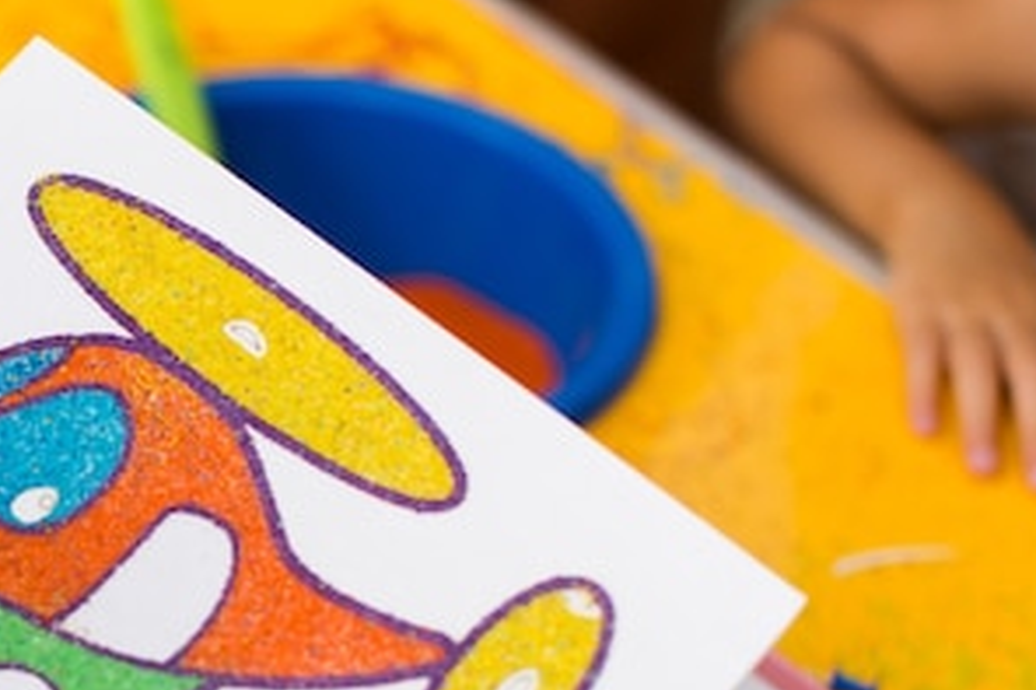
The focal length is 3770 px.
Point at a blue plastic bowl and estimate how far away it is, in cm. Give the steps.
Pixel: (453, 211)
Endpoints: (211, 82), (652, 327)
Size in the image = sqrt((652 - 211)^2 + (327 - 82)^2) = 504 px
True size: about 14.5 cm
Depth = focal length * true size / size in the image = 3770 * 14.5 / 504 = 108.5 cm
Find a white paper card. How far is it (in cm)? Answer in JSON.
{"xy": [197, 590], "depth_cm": 80.9}
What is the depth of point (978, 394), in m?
0.994
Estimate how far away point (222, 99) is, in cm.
108.4
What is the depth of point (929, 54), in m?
1.144
